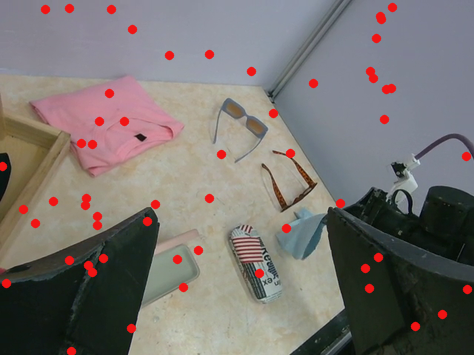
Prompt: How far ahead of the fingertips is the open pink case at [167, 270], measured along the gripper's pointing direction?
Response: 12.1 centimeters

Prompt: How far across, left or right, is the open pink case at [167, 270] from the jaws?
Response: Left 13.3 centimeters

